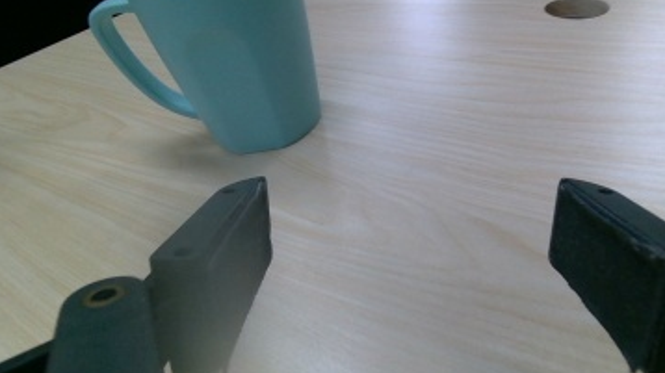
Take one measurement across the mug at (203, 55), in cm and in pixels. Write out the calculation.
Actual span ≈ 11.2 cm
Edge pixels: (119, 69), (308, 38)
Apparent span = √((308 - 119)² + (69 - 38)²) = 192 px
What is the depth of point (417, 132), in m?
0.236
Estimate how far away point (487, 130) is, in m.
0.226
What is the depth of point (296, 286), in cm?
16.6
